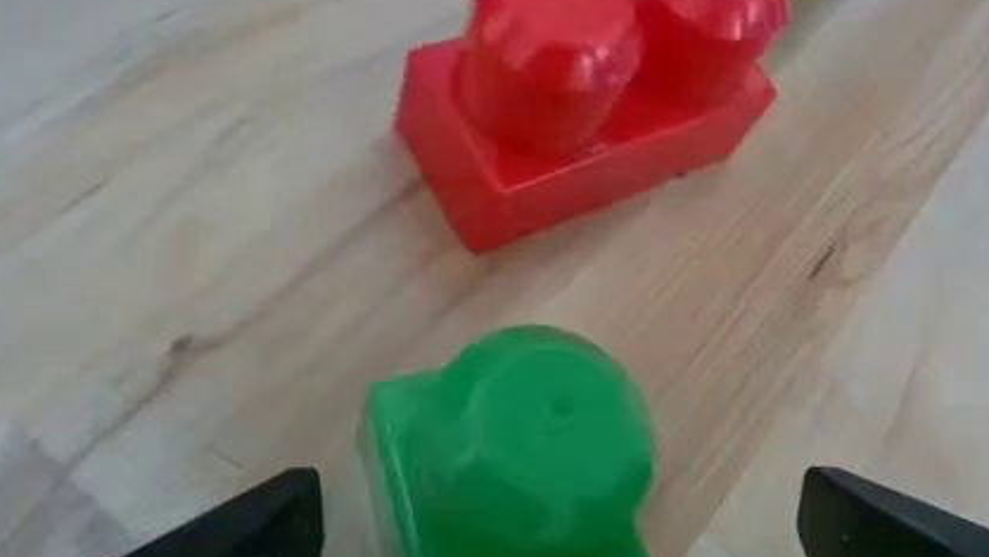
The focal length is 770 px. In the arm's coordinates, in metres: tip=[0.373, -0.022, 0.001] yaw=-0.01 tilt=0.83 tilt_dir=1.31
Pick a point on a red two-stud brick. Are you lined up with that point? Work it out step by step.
Red two-stud brick: pixel (584, 91)
Going straight down, the gripper lands at: (573, 494)
Gap right in the image ~ -0.006 m
Gap up in the image ~ 0.053 m
Image right, in the arm's axes = (cos(yaw), sin(yaw)) = (cos(-0.01), sin(-0.01)) = (1.000, -0.010)
Image up, in the arm's axes = (-sin(yaw), cos(yaw)) = (0.010, 1.000)
Move = gap right * image right + gap up * image up = -0.006 * (1.000, -0.010) + 0.053 * (0.010, 1.000) = (-0.005, 0.053) m
New position = tip + move = (0.373, -0.022) + (-0.005, 0.053) = (0.368, 0.031) m
Length of the move = sqrt((-0.005)**2 + 0.053**2) = 0.053 m
Lined up (within 0.02 m)? 0.053 >= 0.02, so no
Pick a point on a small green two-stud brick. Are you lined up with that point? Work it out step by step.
Small green two-stud brick: pixel (534, 546)
Going straight down, the gripper lands at: (573, 494)
Gap right in the image ~ -0.012 m
Gap up in the image ~ -0.012 m
Image right, in the arm's axes = (cos(yaw), sin(yaw)) = (cos(-0.01), sin(-0.01)) = (1.000, -0.010)
Image up, in the arm's axes = (-sin(yaw), cos(yaw)) = (0.010, 1.000)
Move = gap right * image right + gap up * image up = -0.012 * (1.000, -0.010) + (-0.012) * (0.010, 1.000) = (-0.012, -0.012) m
New position = tip + move = (0.373, -0.022) + (-0.012, -0.012) = (0.361, -0.034) m
Length of the move = sqrt((-0.012)**2 + (-0.012)**2) = 0.017 m
Lined up (within 0.02 m)? 0.017 < 0.02, so yes
